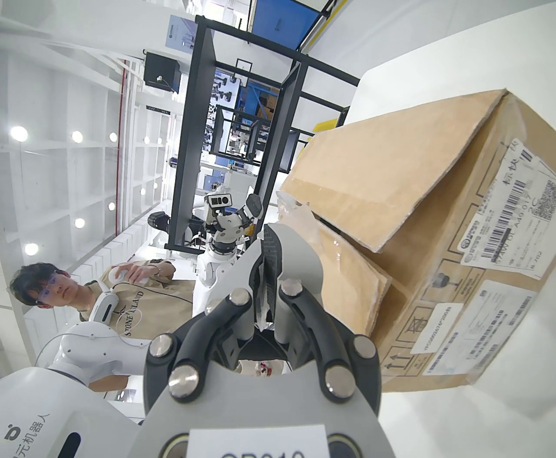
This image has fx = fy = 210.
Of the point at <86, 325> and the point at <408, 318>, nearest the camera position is the point at <408, 318>.
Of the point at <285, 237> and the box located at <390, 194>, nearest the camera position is the point at <285, 237>.
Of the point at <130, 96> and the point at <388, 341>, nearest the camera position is the point at <388, 341>.
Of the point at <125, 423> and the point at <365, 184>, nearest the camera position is the point at <365, 184>.
